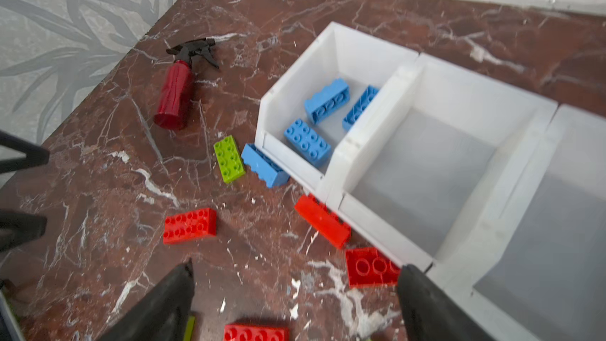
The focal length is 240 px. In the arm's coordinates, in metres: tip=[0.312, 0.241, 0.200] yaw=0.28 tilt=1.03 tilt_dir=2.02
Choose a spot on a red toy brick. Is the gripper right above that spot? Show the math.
Red toy brick: pixel (371, 266)
Where the gripper would land: (338, 286)
Error right in the image ≈ 0.036 m
Error up in the image ≈ 0.014 m
Image right, in the arm's axes = (cos(yaw), sin(yaw)) = (cos(0.28), sin(0.28)) = (0.961, 0.276)
Image up, in the arm's axes = (-sin(yaw), cos(yaw)) = (-0.276, 0.961)
Move = error right · image right + error up · image up = 0.036 · (0.961, 0.276) + 0.014 · (-0.276, 0.961) = (0.031, 0.023) m
Goal = tip + move = (0.312, 0.241) + (0.031, 0.023) = (0.343, 0.264) m
Distance to move = √(0.031² + 0.023²) = 0.039 m
Lined up (within 0.02 m)? 0.039 ≥ 0.02, so no
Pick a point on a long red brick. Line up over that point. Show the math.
Long red brick: pixel (321, 220)
Where the gripper would land: (338, 286)
Error right in the image ≈ -0.008 m
Error up in the image ≈ 0.055 m
Image right, in the arm's axes = (cos(yaw), sin(yaw)) = (cos(0.28), sin(0.28)) = (0.961, 0.276)
Image up, in the arm's axes = (-sin(yaw), cos(yaw)) = (-0.276, 0.961)
Move = error right · image right + error up · image up = -0.008 · (0.961, 0.276) + 0.055 · (-0.276, 0.961) = (-0.023, 0.051) m
Goal = tip + move = (0.312, 0.241) + (-0.023, 0.051) = (0.289, 0.292) m
Distance to move = √((-0.023)² + 0.051²) = 0.056 m
Lined up already (within 0.02 m)? 0.056 ≥ 0.02, so no
